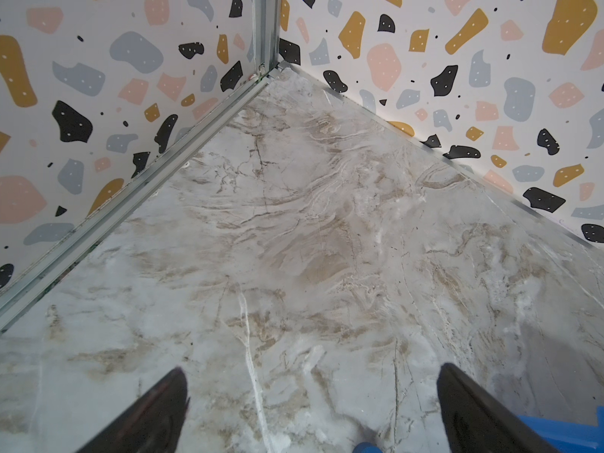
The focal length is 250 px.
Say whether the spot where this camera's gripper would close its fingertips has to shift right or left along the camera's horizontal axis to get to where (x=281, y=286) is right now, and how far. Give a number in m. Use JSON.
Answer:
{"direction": "left", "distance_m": 0.025}

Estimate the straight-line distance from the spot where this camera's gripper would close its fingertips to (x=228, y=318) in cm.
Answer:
18.8

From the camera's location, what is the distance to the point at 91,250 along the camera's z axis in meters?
0.273

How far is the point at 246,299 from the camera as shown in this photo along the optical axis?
271 mm

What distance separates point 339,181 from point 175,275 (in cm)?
23.3

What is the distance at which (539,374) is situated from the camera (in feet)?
0.930

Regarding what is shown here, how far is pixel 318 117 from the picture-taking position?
0.407 m

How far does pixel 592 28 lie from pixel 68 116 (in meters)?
0.548

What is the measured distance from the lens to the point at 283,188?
0.340 m

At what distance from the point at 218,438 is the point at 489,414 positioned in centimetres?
23.1

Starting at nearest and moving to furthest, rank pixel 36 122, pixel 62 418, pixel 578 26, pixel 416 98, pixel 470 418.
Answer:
pixel 470 418 < pixel 62 418 < pixel 36 122 < pixel 578 26 < pixel 416 98

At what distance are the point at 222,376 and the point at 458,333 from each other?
26.6cm

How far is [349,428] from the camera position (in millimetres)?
233

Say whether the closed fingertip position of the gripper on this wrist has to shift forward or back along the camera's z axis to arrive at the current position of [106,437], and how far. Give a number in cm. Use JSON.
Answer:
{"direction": "back", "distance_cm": 2.8}

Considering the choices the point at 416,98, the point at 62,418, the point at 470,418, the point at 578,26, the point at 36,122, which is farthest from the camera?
the point at 416,98

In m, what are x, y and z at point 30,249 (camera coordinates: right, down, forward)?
(-0.295, 0.023, 0.287)

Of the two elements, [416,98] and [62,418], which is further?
[416,98]

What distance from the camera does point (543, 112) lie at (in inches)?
13.26

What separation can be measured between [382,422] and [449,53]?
0.431m

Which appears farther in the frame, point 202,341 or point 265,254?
point 265,254

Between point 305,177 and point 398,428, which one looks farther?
point 305,177

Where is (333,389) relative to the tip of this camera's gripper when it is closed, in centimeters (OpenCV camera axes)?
(2.9, 9.7, 15.4)

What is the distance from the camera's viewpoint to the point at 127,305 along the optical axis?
0.826 feet

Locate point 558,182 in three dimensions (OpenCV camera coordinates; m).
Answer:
(0.398, -0.064, 0.382)

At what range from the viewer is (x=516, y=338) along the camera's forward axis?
11.75 inches

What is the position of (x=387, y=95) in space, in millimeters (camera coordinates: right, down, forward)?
(144, -203, 428)

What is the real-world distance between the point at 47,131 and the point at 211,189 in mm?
152
